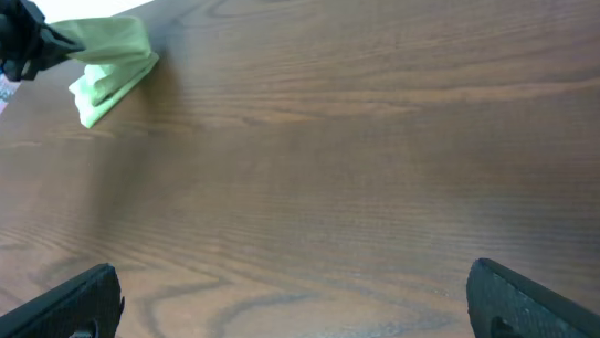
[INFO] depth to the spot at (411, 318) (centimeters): 26.4
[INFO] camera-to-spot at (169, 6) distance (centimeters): 69.3
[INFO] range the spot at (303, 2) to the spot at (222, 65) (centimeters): 14.6
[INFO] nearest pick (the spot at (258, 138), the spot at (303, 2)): spot at (258, 138)
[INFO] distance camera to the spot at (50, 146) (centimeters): 63.8
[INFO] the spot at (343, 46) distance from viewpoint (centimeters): 42.4
